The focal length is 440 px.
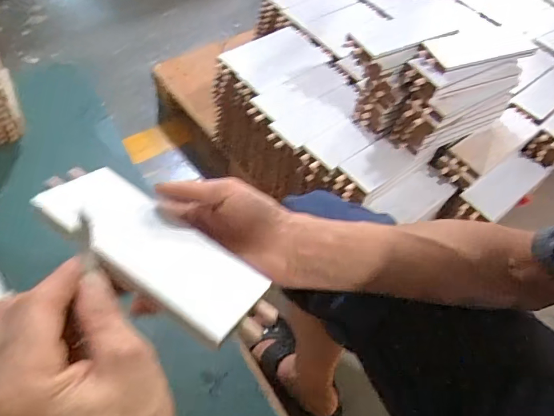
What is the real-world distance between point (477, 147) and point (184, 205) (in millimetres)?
547

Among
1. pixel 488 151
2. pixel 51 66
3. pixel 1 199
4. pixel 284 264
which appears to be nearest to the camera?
pixel 284 264

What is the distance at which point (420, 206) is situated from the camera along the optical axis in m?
0.741

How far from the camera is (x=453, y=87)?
2.076 feet

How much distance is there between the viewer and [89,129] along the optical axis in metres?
1.031

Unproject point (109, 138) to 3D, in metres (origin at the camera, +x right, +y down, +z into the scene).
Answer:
(-0.396, -0.167, 1.059)

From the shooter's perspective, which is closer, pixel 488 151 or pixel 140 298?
pixel 140 298

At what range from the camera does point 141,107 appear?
1251 millimetres

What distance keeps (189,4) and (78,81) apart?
710 millimetres

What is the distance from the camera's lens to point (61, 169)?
1.004m

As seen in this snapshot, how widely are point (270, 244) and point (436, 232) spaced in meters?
0.155

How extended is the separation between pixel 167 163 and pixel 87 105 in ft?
0.787

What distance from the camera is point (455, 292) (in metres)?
0.395

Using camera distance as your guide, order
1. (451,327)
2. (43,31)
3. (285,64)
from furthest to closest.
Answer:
(43,31), (285,64), (451,327)

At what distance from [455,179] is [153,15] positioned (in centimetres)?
136.8

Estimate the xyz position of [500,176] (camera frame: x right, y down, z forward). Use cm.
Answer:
(39.3, -5.5, 76.6)

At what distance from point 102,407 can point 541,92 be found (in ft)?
2.940

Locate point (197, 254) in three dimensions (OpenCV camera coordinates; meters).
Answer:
(-0.059, 0.034, 0.338)

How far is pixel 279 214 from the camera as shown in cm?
37.1

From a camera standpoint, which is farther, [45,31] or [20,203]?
[45,31]

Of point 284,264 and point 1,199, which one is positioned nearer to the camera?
point 284,264

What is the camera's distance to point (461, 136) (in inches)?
28.57

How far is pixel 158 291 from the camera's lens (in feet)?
1.001
